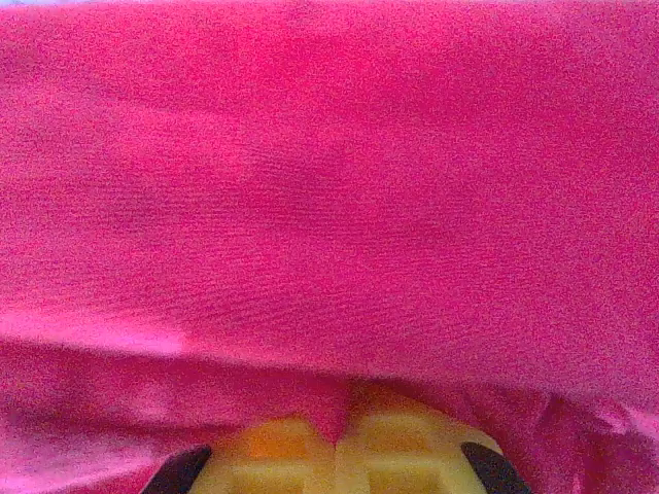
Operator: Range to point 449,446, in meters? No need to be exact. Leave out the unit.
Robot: 0.06
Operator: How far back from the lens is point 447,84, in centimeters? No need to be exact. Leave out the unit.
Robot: 8
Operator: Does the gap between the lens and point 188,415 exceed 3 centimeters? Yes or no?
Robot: Yes.
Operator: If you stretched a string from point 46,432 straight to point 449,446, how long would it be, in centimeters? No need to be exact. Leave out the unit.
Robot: 7
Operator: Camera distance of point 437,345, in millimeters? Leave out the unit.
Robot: 67
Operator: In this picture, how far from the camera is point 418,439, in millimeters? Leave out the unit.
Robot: 69
